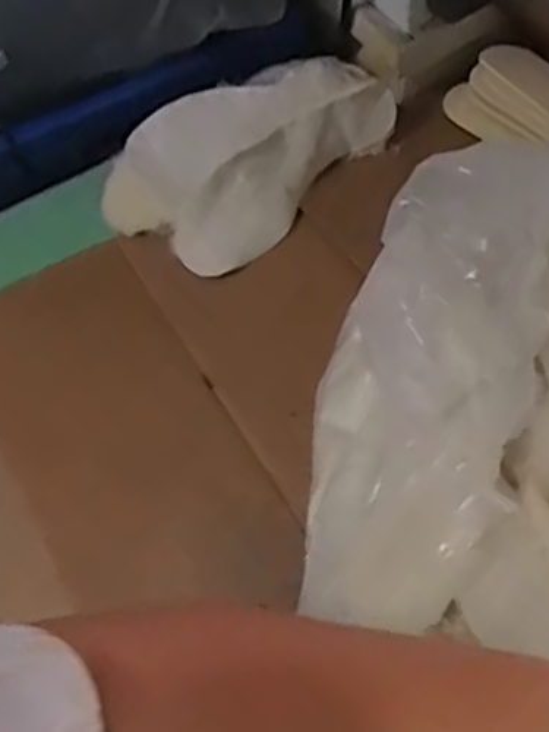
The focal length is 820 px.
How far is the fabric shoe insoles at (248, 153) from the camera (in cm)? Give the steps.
Opposite edges: (128, 236), (327, 56)
Actual size ≈ 28.3 cm
Apparent size = √((327 − 128)² + (236 − 56)²) = 268 px
Distance from the camera = focal length × actual size ÷ apparent size = 820 × 28.3 ÷ 268 = 86.6 cm
